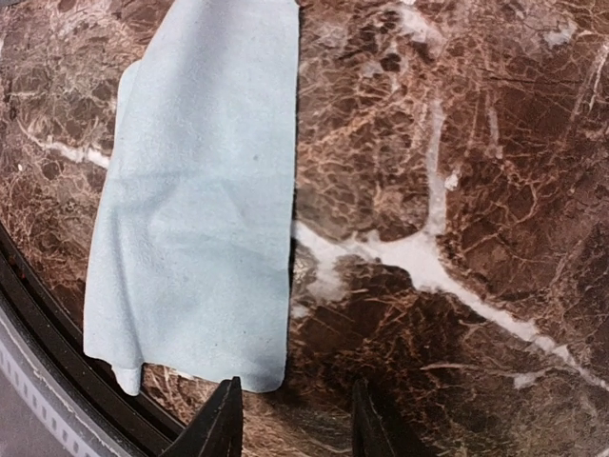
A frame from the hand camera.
Which has the larger distance to the camera, pixel (96,290) or pixel (377,430)?
Pixel (96,290).
Pixel (580,222) to pixel (96,290), how far?
0.17 m.
Under 0.05 m from the camera, pixel (448,38)?
No.
